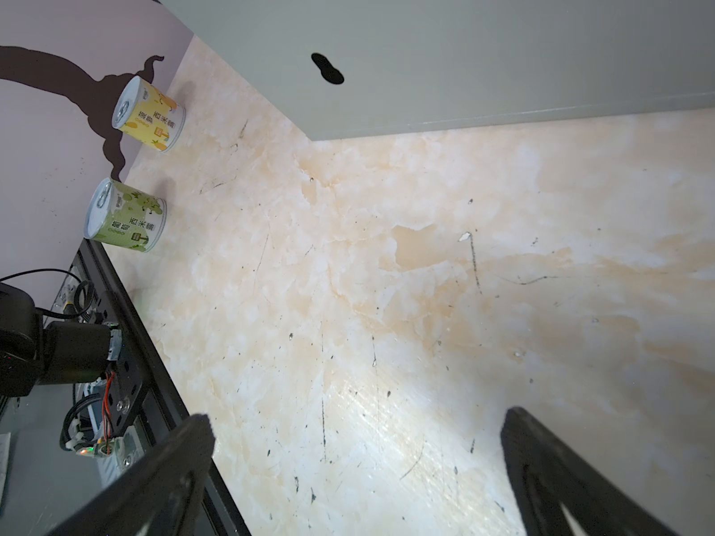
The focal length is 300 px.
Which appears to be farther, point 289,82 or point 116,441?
point 116,441

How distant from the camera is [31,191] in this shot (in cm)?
49.0

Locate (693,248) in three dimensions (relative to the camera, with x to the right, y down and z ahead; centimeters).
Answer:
(14.1, -0.8, 12.7)

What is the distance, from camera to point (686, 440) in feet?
0.388

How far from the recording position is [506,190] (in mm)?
171

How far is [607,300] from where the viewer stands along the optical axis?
0.138m

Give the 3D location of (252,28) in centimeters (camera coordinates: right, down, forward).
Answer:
(-5.8, -12.3, 15.9)

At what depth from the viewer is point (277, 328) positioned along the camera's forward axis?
0.805 feet

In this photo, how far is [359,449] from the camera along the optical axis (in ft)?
0.613

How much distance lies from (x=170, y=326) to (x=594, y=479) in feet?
1.212

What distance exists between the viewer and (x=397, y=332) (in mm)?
189

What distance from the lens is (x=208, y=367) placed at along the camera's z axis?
282mm

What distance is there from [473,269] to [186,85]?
1.710 feet

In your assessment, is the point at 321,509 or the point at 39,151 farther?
the point at 39,151

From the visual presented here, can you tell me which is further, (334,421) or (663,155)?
(334,421)

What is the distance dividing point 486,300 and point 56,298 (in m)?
0.708

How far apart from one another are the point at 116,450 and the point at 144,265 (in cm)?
20.1
